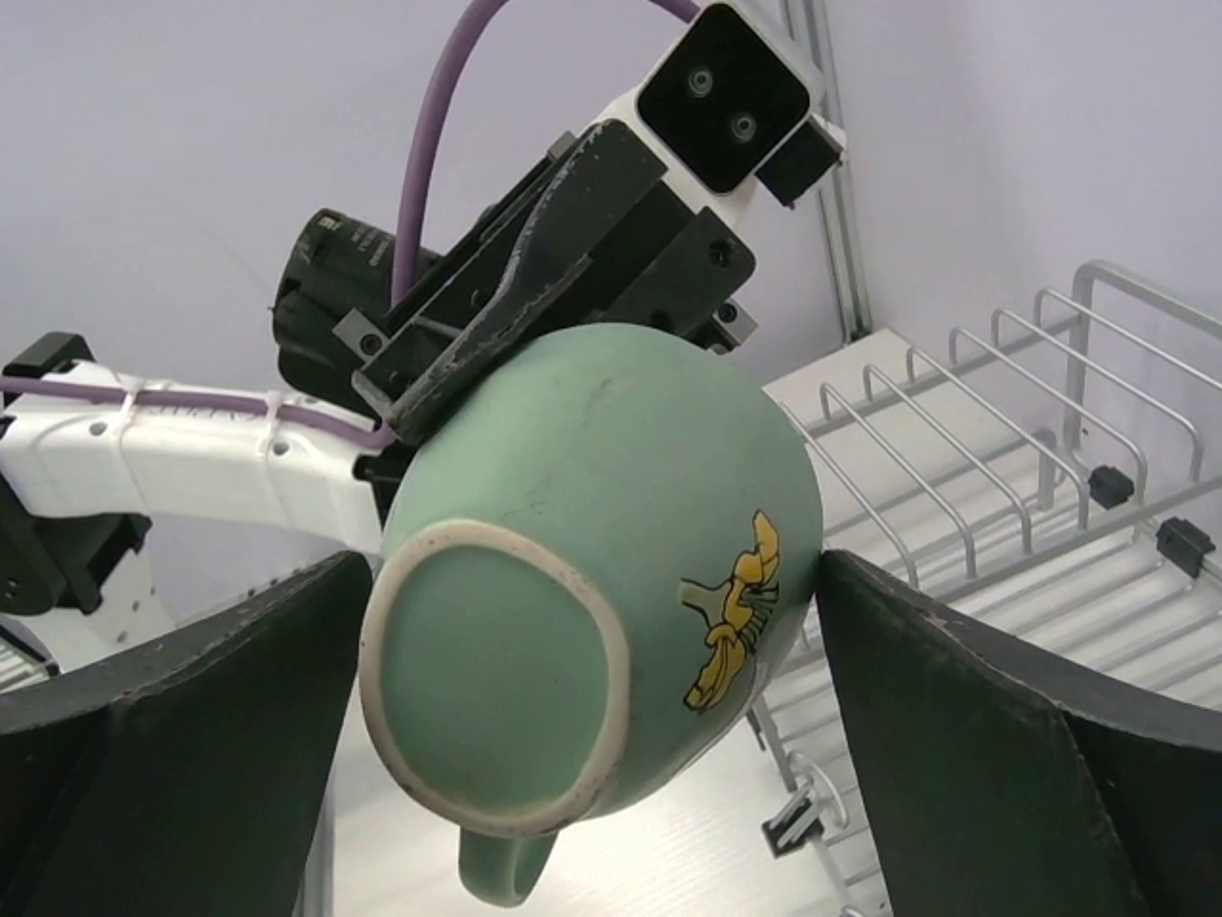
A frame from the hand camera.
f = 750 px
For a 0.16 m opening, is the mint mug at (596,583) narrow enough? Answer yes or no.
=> yes
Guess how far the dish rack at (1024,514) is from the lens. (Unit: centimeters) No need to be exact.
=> 35 cm
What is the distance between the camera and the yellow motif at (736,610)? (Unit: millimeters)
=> 115 mm
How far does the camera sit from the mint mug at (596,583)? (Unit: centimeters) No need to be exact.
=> 10 cm
